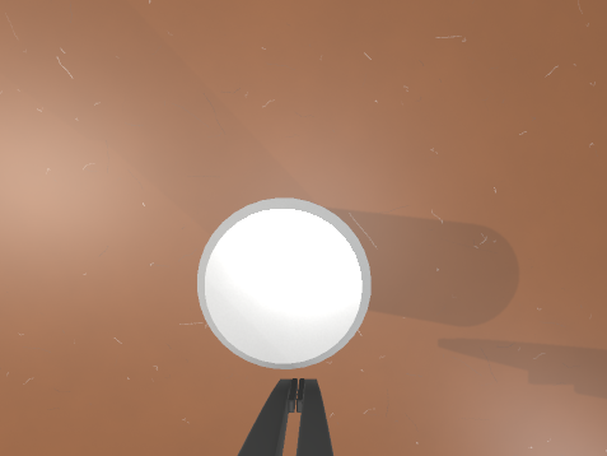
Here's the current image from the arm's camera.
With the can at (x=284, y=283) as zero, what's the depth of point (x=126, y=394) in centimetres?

Point (x=126, y=394) is 13.1 centimetres farther back.

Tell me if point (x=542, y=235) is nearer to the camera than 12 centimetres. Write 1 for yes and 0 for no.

0

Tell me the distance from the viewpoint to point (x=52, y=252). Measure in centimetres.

Maybe 25.8 centimetres.

